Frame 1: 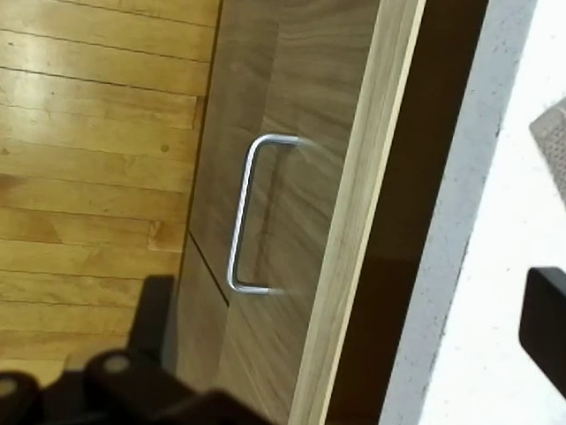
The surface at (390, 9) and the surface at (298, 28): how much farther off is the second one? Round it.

10 centimeters

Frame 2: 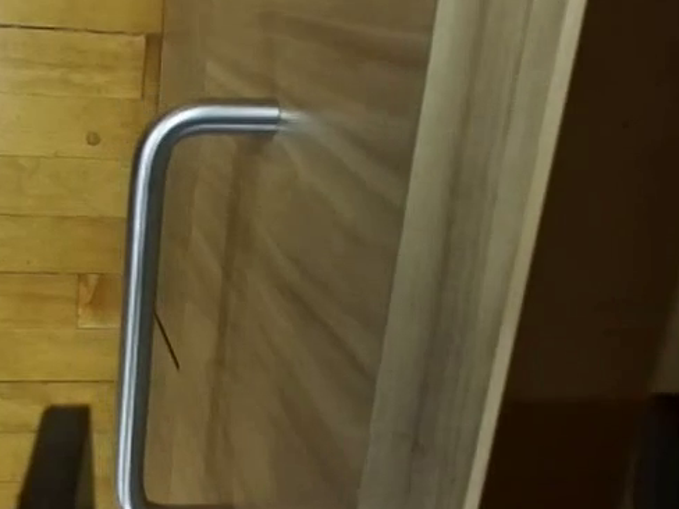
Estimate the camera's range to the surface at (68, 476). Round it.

13 centimeters

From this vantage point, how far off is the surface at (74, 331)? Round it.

99 centimeters

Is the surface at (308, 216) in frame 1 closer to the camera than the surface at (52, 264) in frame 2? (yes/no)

yes

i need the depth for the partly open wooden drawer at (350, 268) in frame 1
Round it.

35 centimeters

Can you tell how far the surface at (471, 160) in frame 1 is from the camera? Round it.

32 centimeters

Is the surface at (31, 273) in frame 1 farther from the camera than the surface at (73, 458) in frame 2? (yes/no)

yes

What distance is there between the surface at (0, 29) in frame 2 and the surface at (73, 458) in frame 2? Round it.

83 centimeters

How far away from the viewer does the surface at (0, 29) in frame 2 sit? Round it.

88 centimeters

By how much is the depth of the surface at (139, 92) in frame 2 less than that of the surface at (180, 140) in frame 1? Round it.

19 centimeters

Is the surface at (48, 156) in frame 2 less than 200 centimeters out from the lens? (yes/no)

yes

